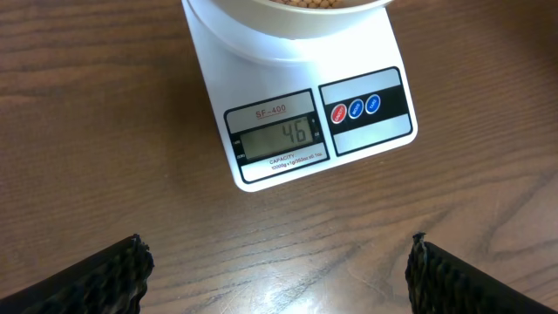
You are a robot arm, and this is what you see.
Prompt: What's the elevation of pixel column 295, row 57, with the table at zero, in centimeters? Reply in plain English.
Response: It's 2.9 centimeters up.

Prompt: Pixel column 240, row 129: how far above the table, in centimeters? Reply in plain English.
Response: It's 1.9 centimeters up.

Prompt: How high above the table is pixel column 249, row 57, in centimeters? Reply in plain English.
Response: Its height is 2.5 centimeters.

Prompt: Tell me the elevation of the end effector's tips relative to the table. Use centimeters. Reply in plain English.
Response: The tips are 12.5 centimeters up.

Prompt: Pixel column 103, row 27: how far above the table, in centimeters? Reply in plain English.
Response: Its height is 0.0 centimeters.

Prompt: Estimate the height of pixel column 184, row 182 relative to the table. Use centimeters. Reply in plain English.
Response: Its height is 0.0 centimeters.

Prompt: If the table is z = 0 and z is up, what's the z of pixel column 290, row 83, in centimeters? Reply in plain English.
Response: It's 2.2 centimeters up.

